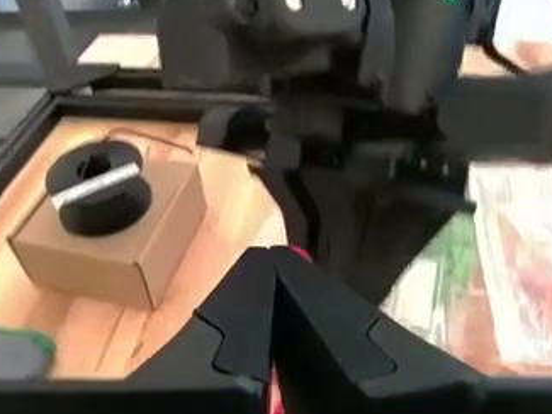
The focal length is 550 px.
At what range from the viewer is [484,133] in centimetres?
14.8

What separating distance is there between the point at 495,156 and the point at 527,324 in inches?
8.12

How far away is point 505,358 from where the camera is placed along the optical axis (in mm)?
306

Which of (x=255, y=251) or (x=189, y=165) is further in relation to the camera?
(x=189, y=165)

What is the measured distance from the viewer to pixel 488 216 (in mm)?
380

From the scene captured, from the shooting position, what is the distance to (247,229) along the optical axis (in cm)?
43.1

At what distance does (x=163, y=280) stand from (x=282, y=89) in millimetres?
224

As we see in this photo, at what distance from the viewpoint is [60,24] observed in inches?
44.60

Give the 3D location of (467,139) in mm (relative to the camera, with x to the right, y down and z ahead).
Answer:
(51, -18, 153)

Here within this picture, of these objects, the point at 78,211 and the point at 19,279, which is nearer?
the point at 78,211

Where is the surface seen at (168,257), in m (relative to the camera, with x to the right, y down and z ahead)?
(-0.076, 0.035, 0.386)

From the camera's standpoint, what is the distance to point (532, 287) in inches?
13.54

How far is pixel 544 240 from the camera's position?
374mm

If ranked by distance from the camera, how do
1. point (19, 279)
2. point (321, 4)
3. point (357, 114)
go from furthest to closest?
point (19, 279)
point (357, 114)
point (321, 4)

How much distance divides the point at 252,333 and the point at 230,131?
0.610 feet

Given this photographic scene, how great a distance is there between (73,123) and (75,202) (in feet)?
0.788

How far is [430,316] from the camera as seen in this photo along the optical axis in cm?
34.0

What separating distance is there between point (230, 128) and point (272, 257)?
0.157 m

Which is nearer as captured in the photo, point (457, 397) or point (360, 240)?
point (457, 397)

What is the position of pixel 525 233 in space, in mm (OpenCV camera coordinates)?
(160, 16, 373)

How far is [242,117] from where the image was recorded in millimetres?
247

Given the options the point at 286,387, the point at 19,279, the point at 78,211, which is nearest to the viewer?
the point at 286,387

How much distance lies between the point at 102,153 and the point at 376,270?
0.241 meters
